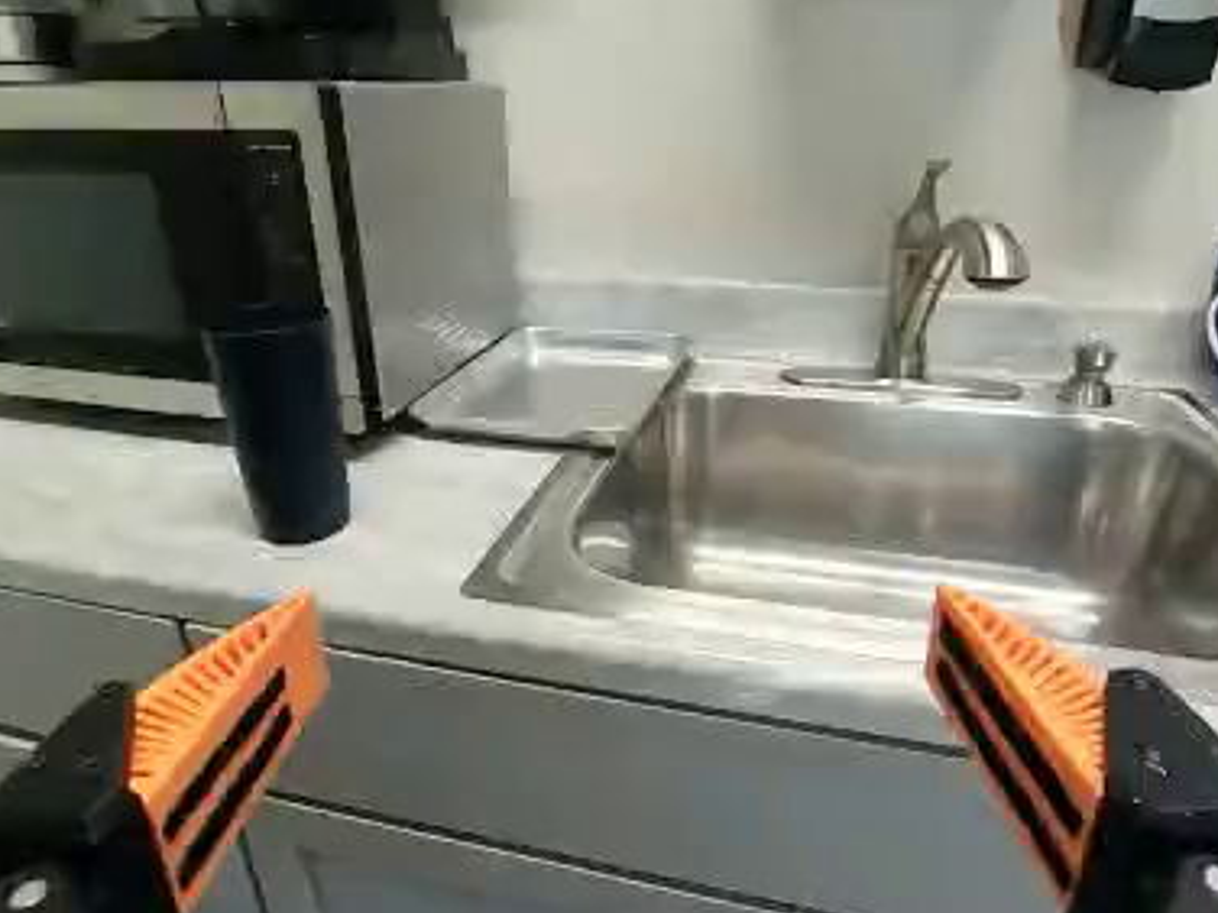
(1) the dark tall cup, width
I need it in m. Answer in a sentence.
Solution: It measures about 0.074 metres.
(2) What's the distance from my viewpoint to the dark tall cup, in m? Tell me briefly.
Solution: About 0.526 metres from the camera.
(3) Tell me the distance from the camera to the microwave. I need it in m. Tell me briefly.
Solution: Approximately 0.680 metres.
